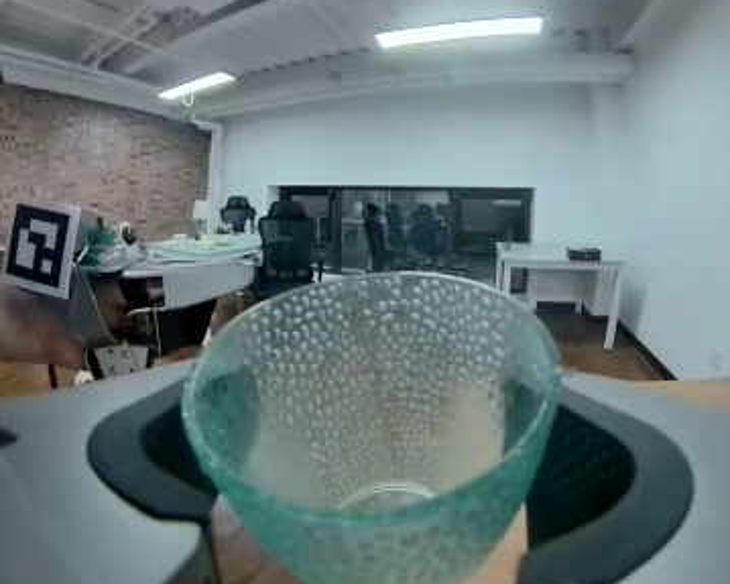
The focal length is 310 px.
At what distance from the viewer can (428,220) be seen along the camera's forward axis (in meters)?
3.45

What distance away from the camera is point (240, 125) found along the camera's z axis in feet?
12.56

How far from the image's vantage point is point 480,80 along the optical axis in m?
2.15

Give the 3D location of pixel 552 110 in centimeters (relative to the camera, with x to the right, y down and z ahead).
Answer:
(188.4, -169.9, 238.0)

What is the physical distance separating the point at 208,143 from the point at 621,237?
5312 mm

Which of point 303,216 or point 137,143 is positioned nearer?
point 303,216

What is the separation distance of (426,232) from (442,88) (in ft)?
5.43

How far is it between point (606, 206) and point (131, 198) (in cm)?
527.9

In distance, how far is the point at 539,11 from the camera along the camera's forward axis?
1.58 meters

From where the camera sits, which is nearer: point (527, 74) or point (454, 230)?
point (527, 74)

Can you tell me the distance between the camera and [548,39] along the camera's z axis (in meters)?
1.93

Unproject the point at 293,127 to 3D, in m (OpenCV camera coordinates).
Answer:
(-0.950, -2.085, 3.521)

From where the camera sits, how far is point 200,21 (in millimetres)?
1666

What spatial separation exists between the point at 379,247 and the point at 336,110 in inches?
77.54

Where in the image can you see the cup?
[369, 430]

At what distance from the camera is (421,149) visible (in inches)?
119.25

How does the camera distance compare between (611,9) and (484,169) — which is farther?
(484,169)

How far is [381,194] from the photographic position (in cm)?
353.2
